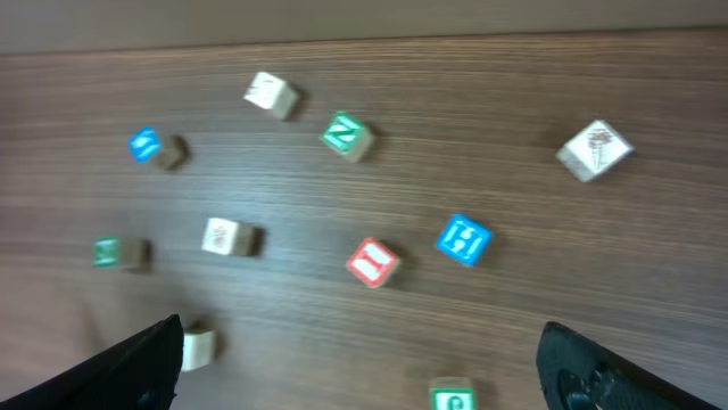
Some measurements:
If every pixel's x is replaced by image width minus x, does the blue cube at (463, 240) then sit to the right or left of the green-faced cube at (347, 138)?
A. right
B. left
B
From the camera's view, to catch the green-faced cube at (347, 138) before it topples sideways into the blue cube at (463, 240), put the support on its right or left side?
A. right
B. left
A
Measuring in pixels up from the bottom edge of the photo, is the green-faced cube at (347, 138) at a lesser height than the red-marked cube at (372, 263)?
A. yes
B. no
B
